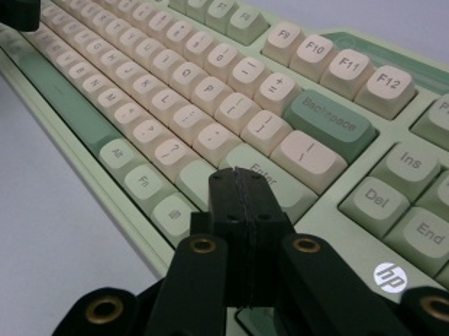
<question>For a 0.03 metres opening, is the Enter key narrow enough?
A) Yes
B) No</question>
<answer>A)</answer>
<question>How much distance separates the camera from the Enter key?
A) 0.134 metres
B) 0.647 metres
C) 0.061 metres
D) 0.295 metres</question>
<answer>A)</answer>
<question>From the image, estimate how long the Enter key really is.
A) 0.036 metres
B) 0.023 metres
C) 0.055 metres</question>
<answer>A)</answer>
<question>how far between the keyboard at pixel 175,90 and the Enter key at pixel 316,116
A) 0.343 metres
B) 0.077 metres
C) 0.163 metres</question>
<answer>B)</answer>
